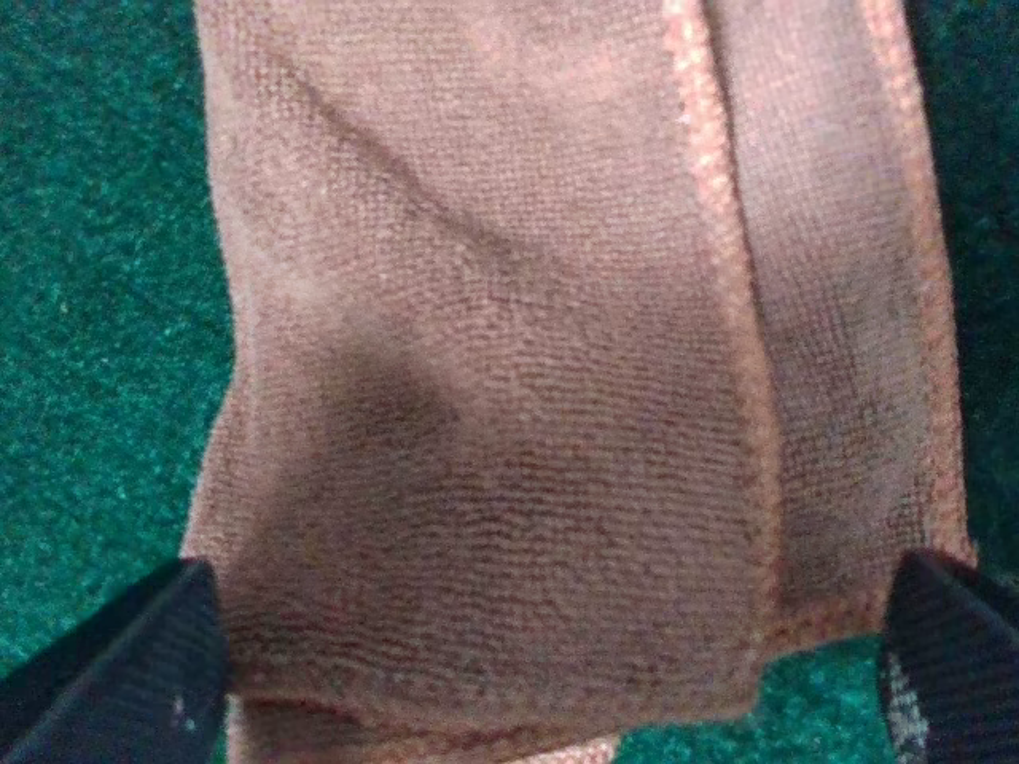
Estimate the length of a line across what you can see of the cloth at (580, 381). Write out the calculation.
Actual size ≈ 10.1 cm
Endpoints: (233, 381), (954, 381)
Size in the image = 954 - 233 = 721 px
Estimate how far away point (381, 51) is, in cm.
12.9
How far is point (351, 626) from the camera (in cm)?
11.3
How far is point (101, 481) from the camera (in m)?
0.166
